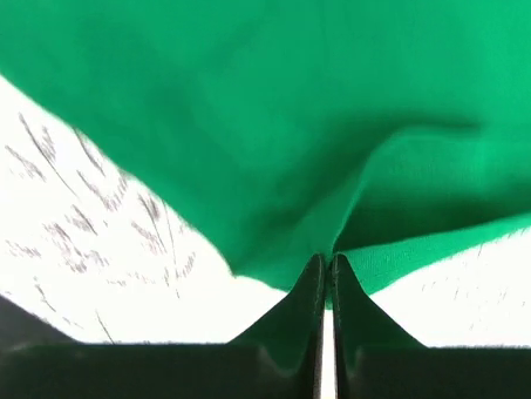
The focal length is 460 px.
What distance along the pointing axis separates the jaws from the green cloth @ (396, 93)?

Around 0.059 m forward.

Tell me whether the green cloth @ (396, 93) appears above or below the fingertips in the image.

In the image, the green cloth @ (396, 93) is above the fingertips.

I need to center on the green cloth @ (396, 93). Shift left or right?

Right for the green cloth @ (396, 93).

